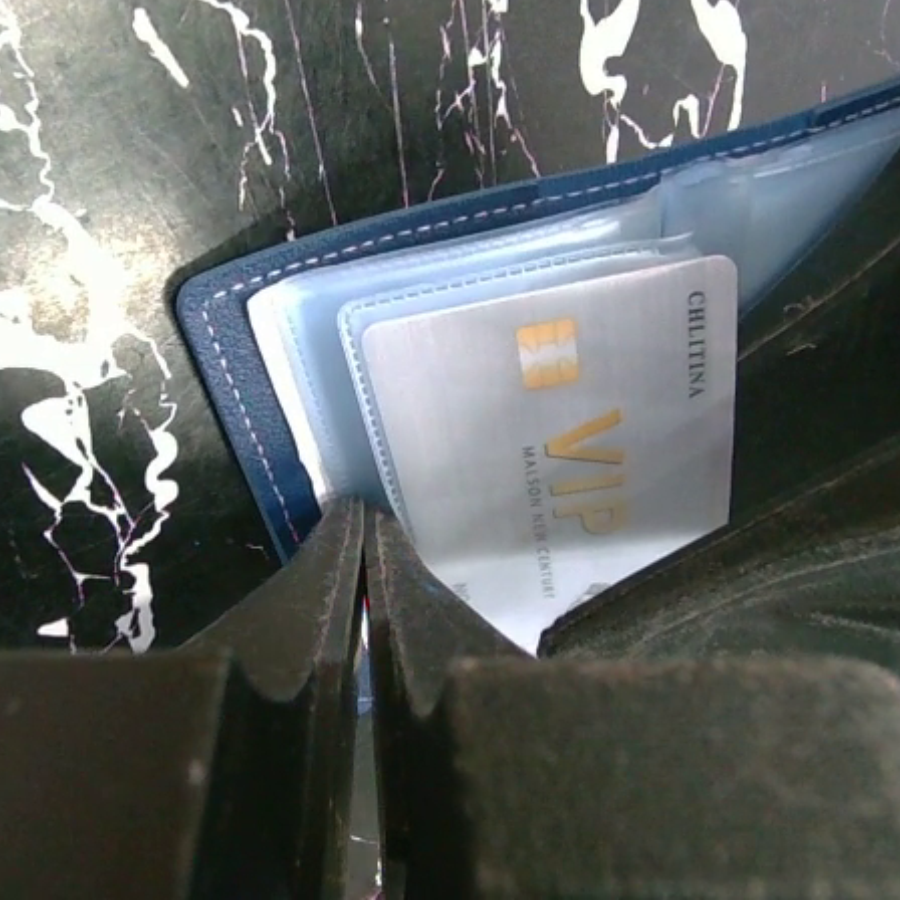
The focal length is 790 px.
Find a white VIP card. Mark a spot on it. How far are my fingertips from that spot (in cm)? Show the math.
Where the fingertips would meet: at (361, 520), depth ≈ 14.9 cm
White VIP card: at (553, 426), depth ≈ 12.9 cm
Ahead = object depth − fingertip depth = 12.9 − 14.9 = -2.0 cm
Right of the fingertips ≈ 3.2 cm
Down from the fingertips ≈ -1.8 cm
Distance = √(ahead² + right² + down²) = √((-2.0)² + 3.2² + (-1.8)²) = 4.2 cm
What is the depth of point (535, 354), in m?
0.12
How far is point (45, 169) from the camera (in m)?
0.10
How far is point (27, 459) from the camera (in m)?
0.11
